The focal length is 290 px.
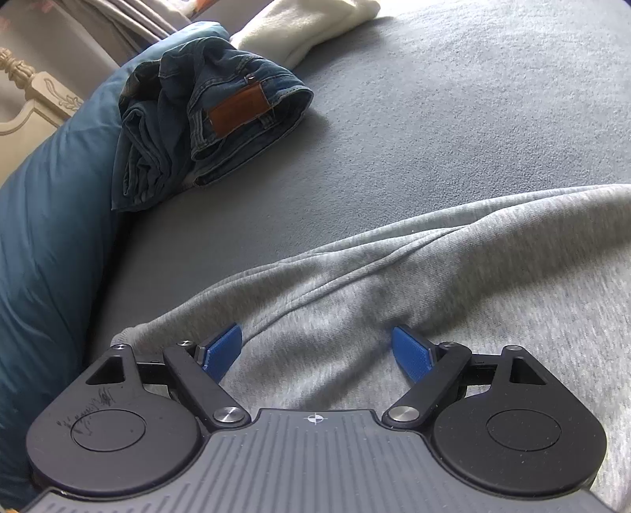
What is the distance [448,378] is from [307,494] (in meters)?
0.05

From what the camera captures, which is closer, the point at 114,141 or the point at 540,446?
the point at 540,446

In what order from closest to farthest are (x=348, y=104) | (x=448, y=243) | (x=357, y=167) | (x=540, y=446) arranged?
(x=540, y=446)
(x=448, y=243)
(x=357, y=167)
(x=348, y=104)

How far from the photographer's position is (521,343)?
0.360 ft

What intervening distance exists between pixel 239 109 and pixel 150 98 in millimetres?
167

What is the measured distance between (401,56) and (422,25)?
80 millimetres

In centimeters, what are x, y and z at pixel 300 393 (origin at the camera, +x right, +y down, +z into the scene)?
(-0.9, 6.8, 14.8)

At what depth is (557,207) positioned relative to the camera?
10.6cm

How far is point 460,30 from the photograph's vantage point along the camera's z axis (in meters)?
0.22

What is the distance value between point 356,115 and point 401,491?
25.7 cm

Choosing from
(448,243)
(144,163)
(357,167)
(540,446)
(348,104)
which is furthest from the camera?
(144,163)

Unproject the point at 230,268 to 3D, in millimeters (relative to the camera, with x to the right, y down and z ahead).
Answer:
(-69, 2, 233)

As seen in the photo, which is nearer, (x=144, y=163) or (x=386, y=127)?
(x=386, y=127)

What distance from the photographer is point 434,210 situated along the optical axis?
16.3 cm

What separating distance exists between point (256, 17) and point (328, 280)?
17.41 inches

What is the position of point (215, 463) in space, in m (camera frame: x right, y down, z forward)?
(-0.021, 0.040, 0.048)

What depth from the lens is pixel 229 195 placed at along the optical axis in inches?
10.93

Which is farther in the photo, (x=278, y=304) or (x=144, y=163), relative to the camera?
(x=144, y=163)

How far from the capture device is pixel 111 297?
0.35 metres

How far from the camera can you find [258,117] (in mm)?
271

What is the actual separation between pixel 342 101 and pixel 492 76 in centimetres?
14.2

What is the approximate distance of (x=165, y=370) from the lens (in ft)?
0.29

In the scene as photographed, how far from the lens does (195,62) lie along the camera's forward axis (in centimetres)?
25.7
